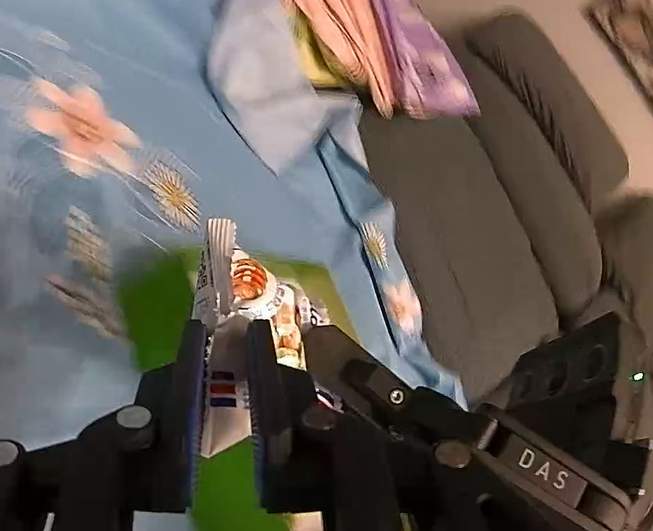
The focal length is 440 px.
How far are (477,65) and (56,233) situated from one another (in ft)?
3.286

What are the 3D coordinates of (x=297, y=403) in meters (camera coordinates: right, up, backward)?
(-0.005, -0.028, -0.087)

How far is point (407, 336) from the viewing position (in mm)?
728

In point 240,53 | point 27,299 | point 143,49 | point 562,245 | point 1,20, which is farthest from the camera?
point 562,245

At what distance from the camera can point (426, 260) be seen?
2.508 feet

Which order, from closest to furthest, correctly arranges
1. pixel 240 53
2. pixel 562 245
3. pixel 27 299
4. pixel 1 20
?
pixel 27 299 → pixel 1 20 → pixel 240 53 → pixel 562 245

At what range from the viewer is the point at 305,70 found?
651mm

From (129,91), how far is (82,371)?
29.6 centimetres

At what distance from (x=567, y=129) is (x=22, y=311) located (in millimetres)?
1095

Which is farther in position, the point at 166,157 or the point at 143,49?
the point at 143,49

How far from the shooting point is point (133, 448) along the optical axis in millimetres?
66

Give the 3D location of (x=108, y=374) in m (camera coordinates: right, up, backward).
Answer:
(-0.130, -0.070, -0.237)

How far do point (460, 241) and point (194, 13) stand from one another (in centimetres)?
59.9

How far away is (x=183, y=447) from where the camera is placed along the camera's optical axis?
0.069m

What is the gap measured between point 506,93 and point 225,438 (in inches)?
40.97

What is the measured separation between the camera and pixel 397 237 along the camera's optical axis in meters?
0.753

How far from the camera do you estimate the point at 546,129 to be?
36.12 inches

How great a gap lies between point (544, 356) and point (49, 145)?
1.163 feet

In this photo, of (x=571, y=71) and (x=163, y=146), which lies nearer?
(x=163, y=146)

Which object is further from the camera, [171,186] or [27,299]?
[171,186]

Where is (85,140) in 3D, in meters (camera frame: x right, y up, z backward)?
(-0.193, 0.101, -0.303)

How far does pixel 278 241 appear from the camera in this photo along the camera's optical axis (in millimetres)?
526

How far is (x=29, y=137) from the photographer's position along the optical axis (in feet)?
0.827
